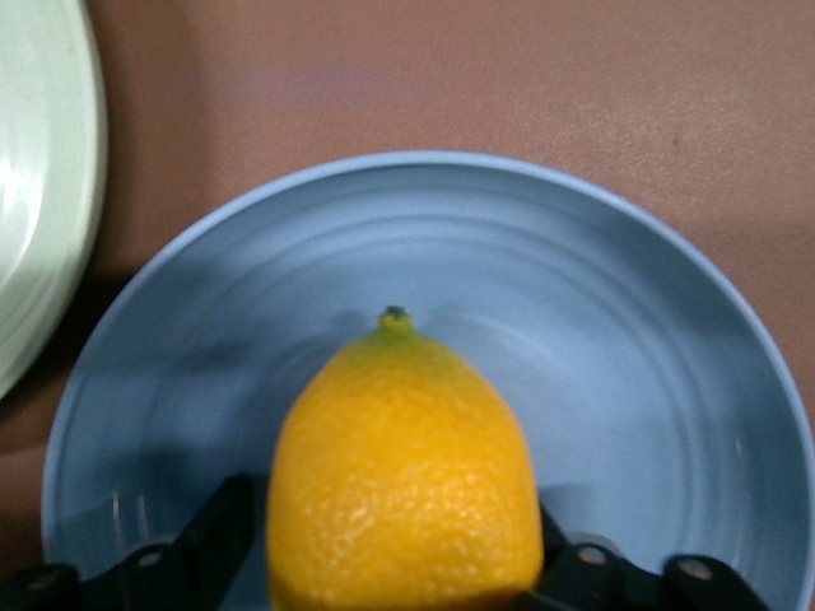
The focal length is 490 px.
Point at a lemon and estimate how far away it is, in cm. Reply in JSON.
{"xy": [403, 505], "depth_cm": 8.6}
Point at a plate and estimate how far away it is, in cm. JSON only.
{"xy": [646, 382], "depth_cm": 13.3}
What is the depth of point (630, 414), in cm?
13.6
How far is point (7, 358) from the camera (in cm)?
12.3
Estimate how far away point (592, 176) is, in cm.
13.8
